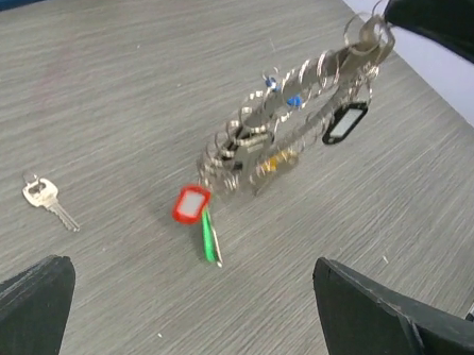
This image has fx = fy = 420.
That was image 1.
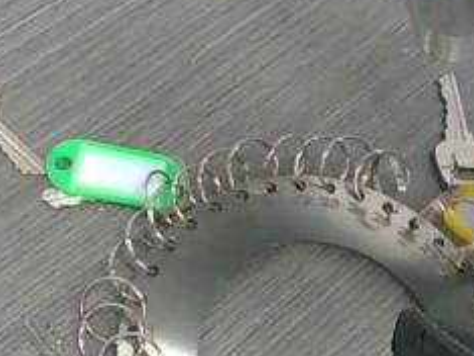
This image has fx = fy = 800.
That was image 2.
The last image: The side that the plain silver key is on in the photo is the right.
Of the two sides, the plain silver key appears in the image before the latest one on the left.
